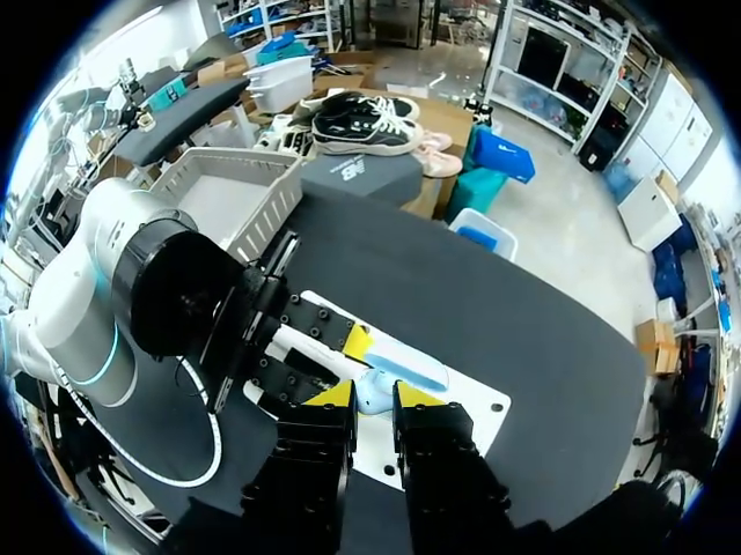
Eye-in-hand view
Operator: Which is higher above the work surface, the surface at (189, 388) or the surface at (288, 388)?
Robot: The surface at (288, 388) is higher.
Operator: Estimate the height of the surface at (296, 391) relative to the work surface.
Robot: Its height is 14.8 cm.
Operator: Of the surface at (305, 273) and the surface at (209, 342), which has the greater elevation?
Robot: The surface at (209, 342) is higher.
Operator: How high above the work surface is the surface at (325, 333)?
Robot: Its height is 15.3 cm.
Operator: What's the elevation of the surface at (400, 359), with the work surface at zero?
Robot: It's 17.1 cm up.
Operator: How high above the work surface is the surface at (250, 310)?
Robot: Its height is 16.2 cm.
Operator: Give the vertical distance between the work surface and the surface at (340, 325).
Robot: It's 15.5 cm up.
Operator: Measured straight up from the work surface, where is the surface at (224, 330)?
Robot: It's 16.2 cm up.
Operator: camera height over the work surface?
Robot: The camera is at 29.0 cm.
